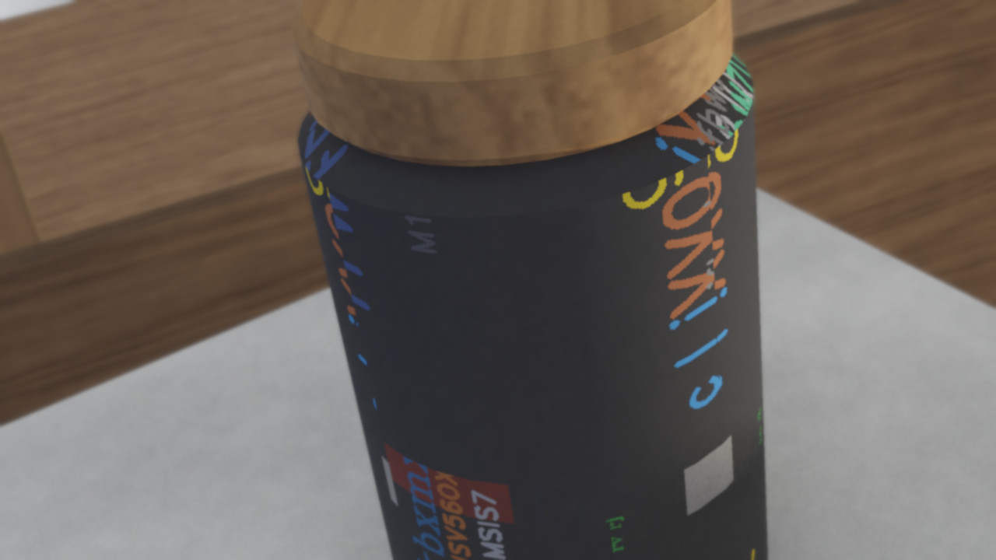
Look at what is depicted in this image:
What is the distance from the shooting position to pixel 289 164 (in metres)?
3.30

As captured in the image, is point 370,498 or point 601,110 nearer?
point 601,110

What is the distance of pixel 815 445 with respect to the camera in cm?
27.8

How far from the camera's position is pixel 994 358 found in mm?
295

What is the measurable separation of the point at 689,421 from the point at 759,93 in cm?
67.5

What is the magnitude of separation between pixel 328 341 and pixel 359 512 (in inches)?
2.58

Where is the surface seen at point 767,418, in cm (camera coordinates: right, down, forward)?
(5.7, 2.9, 28.7)

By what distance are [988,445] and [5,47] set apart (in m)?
4.39

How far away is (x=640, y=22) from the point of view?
17.3 cm

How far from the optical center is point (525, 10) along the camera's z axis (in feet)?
0.59

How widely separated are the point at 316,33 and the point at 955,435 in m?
0.16

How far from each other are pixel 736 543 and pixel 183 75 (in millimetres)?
3823

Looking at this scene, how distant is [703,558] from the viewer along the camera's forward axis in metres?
0.22

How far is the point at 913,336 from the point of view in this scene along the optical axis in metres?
0.30

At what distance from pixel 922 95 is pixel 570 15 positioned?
77.7cm

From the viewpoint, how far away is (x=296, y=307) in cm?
34.9

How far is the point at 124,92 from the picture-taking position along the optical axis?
3829 millimetres

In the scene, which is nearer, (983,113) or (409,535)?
(409,535)

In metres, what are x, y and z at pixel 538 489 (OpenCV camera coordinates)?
(0.006, 0.031, 0.200)

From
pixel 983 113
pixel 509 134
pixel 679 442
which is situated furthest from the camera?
pixel 983 113

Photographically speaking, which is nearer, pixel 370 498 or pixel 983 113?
pixel 370 498

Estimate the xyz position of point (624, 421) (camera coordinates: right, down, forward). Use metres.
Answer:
(0.018, 0.020, 0.195)

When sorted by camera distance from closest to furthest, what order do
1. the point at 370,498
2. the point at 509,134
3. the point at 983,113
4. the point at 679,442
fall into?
the point at 509,134 → the point at 679,442 → the point at 370,498 → the point at 983,113
